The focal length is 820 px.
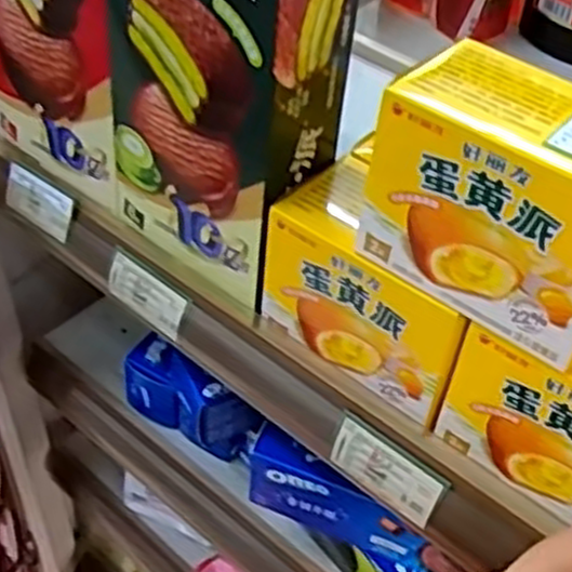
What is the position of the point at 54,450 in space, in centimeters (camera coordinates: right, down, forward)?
(-21.9, 15.5, 79.8)

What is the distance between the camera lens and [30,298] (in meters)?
0.673

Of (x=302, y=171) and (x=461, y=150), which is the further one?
(x=302, y=171)

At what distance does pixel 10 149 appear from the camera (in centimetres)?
53.2

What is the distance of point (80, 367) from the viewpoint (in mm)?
682

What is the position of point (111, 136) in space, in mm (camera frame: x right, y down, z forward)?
(-96, -82, 448)

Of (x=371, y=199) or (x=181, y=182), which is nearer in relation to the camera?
(x=371, y=199)

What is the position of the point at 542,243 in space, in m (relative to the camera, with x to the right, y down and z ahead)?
(0.095, -0.016, 0.300)

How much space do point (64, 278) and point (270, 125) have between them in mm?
370

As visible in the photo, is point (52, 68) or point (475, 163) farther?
point (52, 68)

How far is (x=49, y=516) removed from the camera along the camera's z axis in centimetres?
84.4

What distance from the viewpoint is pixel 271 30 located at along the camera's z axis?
0.330m

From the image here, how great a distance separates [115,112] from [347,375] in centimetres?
18.5

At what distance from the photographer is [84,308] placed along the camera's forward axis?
694 mm

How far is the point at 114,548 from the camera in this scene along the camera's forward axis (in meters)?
0.872

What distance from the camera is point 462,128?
297mm

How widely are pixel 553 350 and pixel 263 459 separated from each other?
0.237 metres

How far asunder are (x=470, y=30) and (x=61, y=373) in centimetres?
48.3

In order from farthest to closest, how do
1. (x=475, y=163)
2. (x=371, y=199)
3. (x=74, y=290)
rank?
1. (x=74, y=290)
2. (x=371, y=199)
3. (x=475, y=163)

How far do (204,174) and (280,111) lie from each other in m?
0.062

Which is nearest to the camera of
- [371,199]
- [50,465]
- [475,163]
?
[475,163]

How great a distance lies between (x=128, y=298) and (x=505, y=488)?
234 mm

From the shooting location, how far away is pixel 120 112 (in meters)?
0.431
